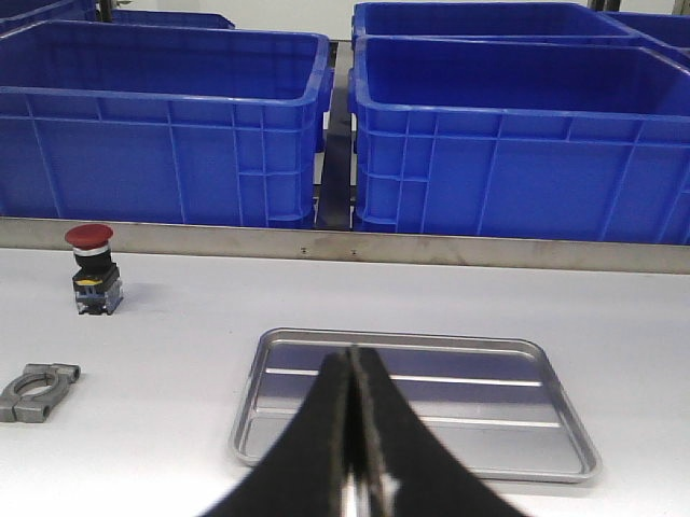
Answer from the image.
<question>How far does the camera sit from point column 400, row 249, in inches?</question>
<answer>23.7 inches</answer>
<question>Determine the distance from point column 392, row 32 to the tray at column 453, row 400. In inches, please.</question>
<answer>33.5 inches</answer>
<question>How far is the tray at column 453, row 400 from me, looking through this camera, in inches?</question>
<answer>15.5 inches</answer>
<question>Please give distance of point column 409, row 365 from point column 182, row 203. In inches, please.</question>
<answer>12.3 inches</answer>
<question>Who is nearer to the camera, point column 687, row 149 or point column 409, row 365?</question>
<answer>point column 409, row 365</answer>
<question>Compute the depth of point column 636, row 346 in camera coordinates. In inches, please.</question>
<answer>18.6 inches</answer>
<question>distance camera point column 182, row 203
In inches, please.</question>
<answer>23.1 inches</answer>
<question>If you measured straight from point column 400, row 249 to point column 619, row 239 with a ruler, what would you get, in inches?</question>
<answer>9.6 inches</answer>
